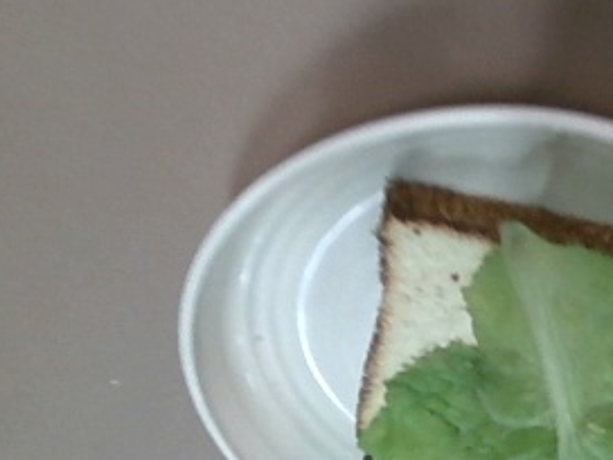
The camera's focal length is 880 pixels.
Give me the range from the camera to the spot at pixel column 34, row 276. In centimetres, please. 31.3 centimetres
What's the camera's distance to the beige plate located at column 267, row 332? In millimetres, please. 279 millimetres
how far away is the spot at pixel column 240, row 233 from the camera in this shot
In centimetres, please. 24.3 centimetres
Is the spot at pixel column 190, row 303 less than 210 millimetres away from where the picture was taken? No
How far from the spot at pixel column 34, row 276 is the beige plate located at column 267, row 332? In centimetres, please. 8.7 centimetres
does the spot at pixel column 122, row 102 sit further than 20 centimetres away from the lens Yes
